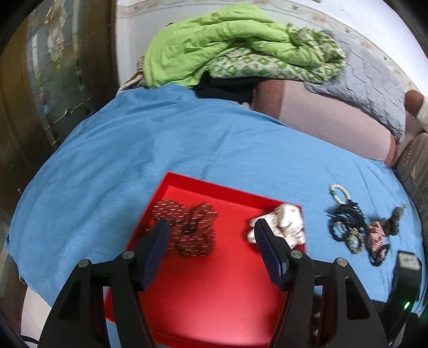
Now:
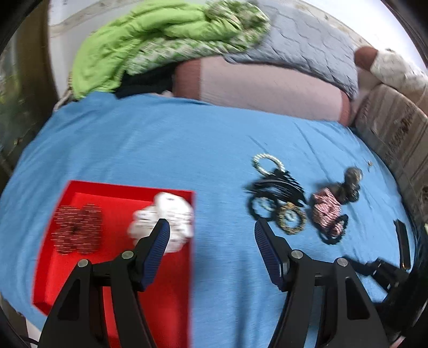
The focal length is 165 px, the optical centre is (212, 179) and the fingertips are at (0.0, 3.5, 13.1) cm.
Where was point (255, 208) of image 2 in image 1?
[334, 229]
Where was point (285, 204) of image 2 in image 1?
[352, 229]
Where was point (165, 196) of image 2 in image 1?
[289, 207]
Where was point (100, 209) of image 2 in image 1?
[215, 210]
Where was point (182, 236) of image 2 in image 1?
[297, 243]
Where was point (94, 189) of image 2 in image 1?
[200, 187]
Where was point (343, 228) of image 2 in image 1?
[384, 254]
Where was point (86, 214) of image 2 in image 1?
[200, 213]
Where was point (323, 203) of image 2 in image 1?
[375, 232]
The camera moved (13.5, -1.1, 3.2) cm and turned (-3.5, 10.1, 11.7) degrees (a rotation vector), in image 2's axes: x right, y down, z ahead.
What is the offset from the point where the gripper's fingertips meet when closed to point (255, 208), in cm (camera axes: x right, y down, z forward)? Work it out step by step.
In image 1: (334, 229)
Lens distortion: too large to triangulate
Depth by eye: about 26.4 cm
Right of the camera = (x - centre x) * depth / focal length = (255 - 212) * 26.4 / 165 = 6.9 cm
Down from the camera = (y - centre y) * depth / focal length = (208 - 179) * 26.4 / 165 = 4.6 cm
From the fingertips = (right, down, depth) - fingertips = (6.9, 4.6, 26.4) - (0.0, 3.5, 13.1) = (6.9, 1.1, 13.3) cm
Would closing now pinch that exact spot? no
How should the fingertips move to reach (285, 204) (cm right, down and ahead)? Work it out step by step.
In image 1: (352, 229)
Lens distortion: too large to triangulate
Depth by eye: about 26.5 cm
Right of the camera: about 12.6 cm
Down from the camera: about 4.2 cm
From the fingertips = (right, down, depth) - fingertips = (12.6, 4.2, 26.5) - (0.0, 3.5, 13.1) = (12.6, 0.7, 13.4) cm
Would closing now pinch that exact spot? no
